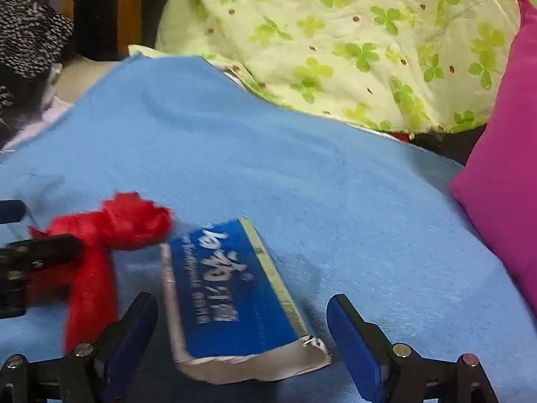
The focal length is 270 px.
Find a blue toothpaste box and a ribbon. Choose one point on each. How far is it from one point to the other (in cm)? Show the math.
Blue toothpaste box: at (236, 290), depth ≈ 11.7 cm
Ribbon: at (123, 225), depth ≈ 16.8 cm
Difference in the image plane ≈ 8.3 cm
Depth difference = 16.8 - 11.7 = 5.1 cm
Distance = sqrt(difference in the image plane^2 + depth difference^2) = sqrt(8.3^2 + 5.1^2) = 9.7 cm
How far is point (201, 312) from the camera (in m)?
0.110
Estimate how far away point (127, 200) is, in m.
0.181
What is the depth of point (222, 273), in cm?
12.7
